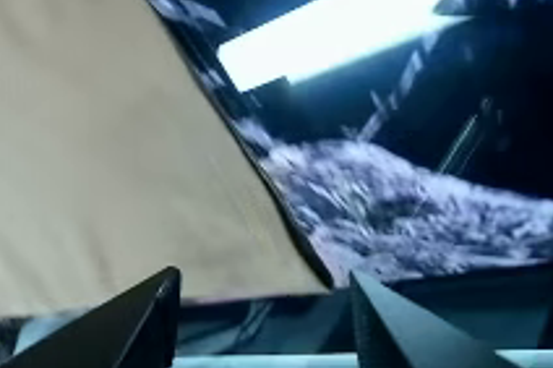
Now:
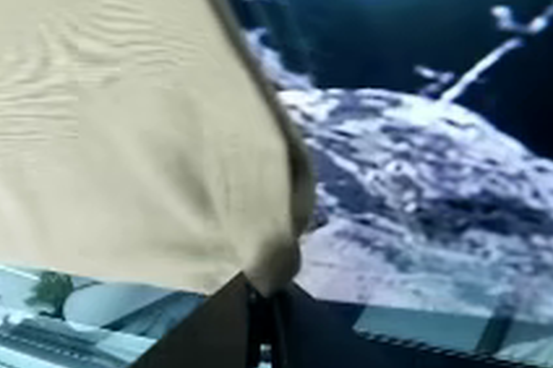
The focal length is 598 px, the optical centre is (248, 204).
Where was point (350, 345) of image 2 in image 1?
on the gripper
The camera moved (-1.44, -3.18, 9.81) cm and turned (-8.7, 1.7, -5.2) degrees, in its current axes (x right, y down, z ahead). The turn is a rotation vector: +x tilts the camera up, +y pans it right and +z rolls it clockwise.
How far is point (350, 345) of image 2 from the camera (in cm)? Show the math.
In image 1: it moves with the camera, so can't triangulate
Depth ≈ 13.9 cm
